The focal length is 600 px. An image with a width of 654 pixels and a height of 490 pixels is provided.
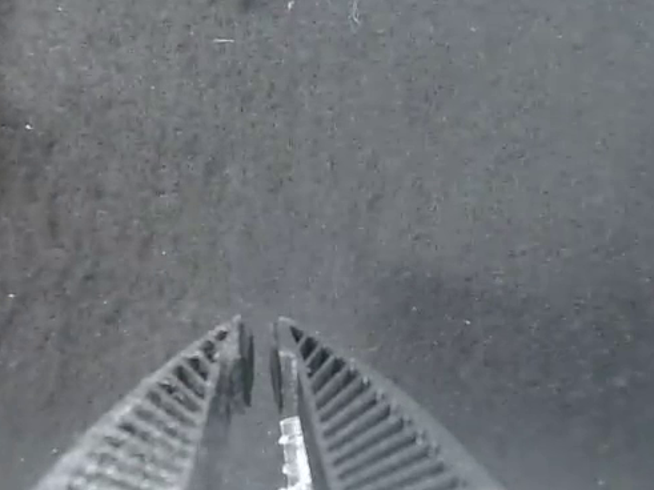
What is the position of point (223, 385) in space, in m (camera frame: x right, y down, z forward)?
(-0.020, 0.027, 0.114)

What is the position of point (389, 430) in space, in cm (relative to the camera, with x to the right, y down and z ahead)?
(1.0, 3.0, 9.8)

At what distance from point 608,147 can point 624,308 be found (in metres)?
0.048

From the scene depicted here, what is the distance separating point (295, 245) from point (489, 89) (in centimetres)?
7.7

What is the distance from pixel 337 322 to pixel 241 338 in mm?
53

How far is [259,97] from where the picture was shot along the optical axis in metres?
0.192

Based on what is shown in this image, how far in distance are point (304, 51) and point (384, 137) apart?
3.9 cm

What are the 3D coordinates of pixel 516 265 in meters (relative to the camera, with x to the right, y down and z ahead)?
(0.055, 0.006, 0.177)

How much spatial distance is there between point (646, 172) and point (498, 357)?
7.0 cm

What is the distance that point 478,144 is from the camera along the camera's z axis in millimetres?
186

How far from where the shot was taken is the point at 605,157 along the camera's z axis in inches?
7.19

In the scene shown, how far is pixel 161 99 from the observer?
7.64 inches

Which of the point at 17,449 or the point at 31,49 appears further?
the point at 31,49

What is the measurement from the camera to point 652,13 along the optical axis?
0.192 meters

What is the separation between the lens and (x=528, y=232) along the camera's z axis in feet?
0.587

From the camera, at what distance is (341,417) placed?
101mm

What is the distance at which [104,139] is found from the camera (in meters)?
0.192

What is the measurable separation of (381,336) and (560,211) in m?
0.064

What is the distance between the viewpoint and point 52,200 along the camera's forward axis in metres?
0.189
